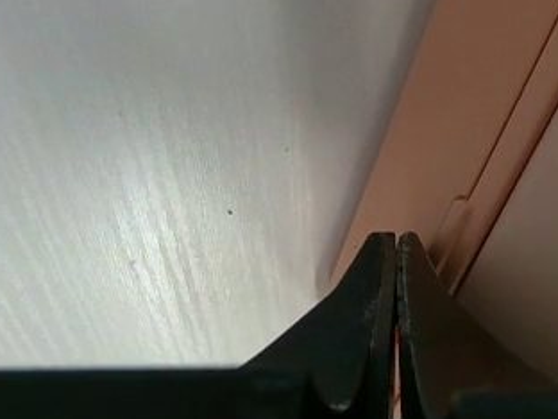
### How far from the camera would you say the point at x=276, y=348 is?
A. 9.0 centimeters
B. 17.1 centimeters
A.

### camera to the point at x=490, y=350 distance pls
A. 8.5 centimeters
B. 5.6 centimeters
A.

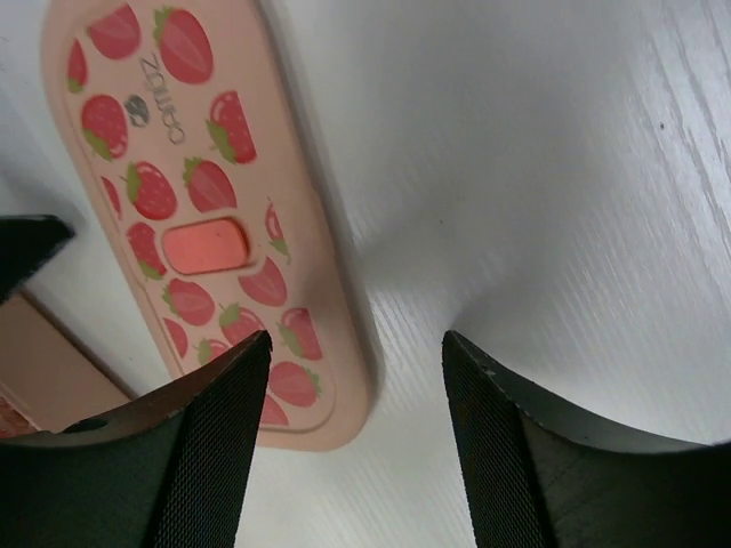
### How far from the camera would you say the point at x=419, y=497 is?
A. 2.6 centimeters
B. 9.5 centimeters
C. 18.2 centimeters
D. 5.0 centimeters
C.

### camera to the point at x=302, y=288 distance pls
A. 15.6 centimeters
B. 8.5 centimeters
A.

